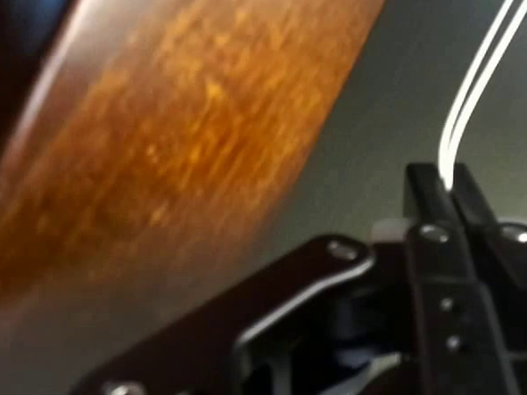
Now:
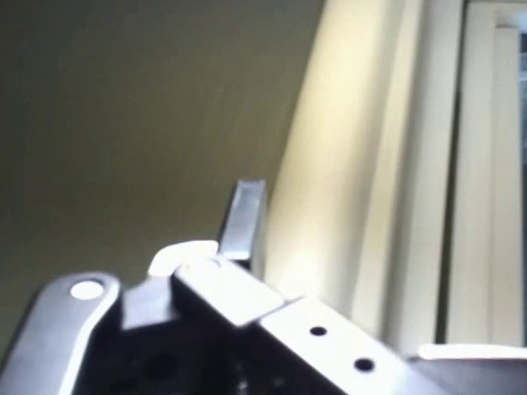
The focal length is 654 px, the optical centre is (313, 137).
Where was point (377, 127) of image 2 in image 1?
out of view
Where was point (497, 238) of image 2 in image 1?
out of view
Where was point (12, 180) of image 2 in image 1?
out of view
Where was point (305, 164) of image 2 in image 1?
out of view
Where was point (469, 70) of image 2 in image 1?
out of view
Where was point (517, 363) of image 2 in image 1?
on the gripper
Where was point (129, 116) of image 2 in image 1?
out of view
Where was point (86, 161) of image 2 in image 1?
out of view
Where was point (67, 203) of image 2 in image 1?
out of view
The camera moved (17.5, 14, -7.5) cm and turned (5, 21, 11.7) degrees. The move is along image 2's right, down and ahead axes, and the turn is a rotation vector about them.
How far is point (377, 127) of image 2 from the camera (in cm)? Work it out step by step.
In image 1: out of view, so can't triangulate
Estimated depth ≈ 30.9 cm
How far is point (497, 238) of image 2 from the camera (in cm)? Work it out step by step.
In image 1: out of view, so can't triangulate
Estimated depth ≈ 31.7 cm
